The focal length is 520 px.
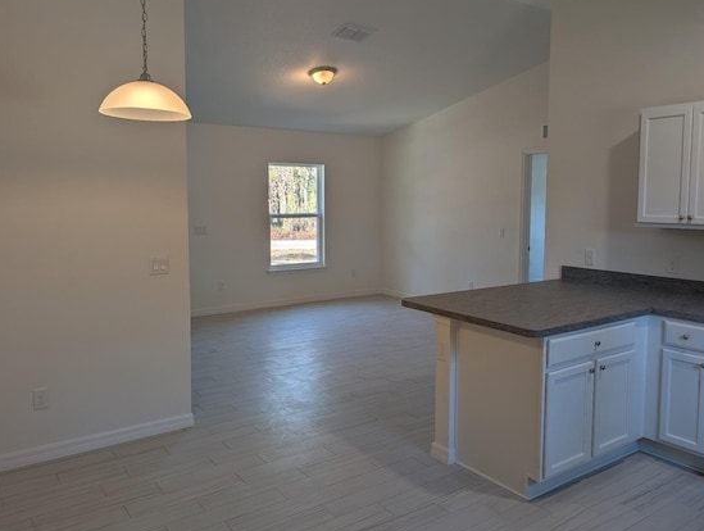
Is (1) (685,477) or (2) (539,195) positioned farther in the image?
(2) (539,195)

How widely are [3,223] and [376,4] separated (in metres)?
3.11

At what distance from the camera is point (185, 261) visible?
3.49m

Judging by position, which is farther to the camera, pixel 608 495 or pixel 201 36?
pixel 201 36

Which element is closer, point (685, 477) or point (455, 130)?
point (685, 477)

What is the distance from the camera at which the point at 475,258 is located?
22.3 feet

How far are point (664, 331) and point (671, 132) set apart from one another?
1.21m

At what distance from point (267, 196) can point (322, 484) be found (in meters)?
5.16

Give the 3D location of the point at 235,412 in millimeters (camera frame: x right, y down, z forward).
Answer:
(-846, 1066, 3833)

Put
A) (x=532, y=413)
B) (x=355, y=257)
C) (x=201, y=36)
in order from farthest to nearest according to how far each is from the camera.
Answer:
(x=355, y=257)
(x=201, y=36)
(x=532, y=413)

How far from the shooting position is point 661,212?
3.19 m

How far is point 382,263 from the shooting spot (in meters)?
8.67

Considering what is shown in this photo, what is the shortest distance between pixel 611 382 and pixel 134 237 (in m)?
2.96

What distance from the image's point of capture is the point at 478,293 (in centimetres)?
335

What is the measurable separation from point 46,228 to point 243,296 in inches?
173

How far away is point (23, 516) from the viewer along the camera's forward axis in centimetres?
262

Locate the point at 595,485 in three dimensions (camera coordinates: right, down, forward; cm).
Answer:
(131, 118, 278)

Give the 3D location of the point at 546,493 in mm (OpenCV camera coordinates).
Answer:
(1011, 1178, 2700)

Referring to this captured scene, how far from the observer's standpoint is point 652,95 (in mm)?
3436

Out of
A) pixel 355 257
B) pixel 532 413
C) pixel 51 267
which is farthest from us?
pixel 355 257

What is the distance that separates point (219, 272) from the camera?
23.6 feet

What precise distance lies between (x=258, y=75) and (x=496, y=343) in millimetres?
3949

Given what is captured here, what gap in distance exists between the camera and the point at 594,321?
8.68 ft
